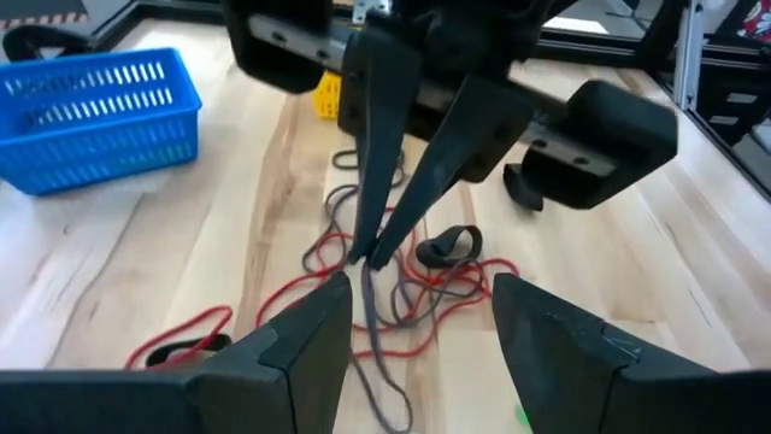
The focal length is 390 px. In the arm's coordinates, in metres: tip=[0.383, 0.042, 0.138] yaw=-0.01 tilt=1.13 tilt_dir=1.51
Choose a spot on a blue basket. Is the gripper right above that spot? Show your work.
Blue basket: pixel (100, 109)
Where the gripper would land: below the image
Offset right in the image ≈ -0.269 m
Offset up in the image ≈ 0.262 m
Image right, in the arm's axes = (cos(yaw), sin(yaw)) = (cos(-0.01), sin(-0.01)) = (1.000, -0.010)
Image up, in the arm's axes = (-sin(yaw), cos(yaw)) = (0.010, 1.000)
Move = offset right * image right + offset up * image up = -0.269 * (1.000, -0.010) + 0.262 * (0.010, 1.000) = (-0.266, 0.265) m
New position = tip + move = (0.383, 0.042) + (-0.266, 0.265) = (0.117, 0.307) m
Length of the move = sqrt((-0.266)^2 + 0.265^2) = 0.375 m
Lined up (within 0.02 m)? 0.375 >= 0.02, so no
